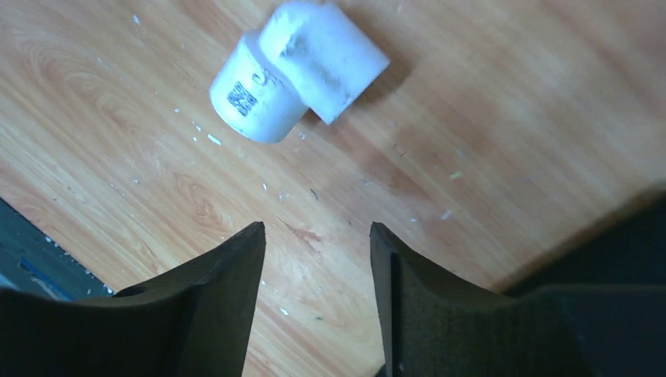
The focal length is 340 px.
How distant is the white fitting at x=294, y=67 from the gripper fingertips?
6.9 centimetres
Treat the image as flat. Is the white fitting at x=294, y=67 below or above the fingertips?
above
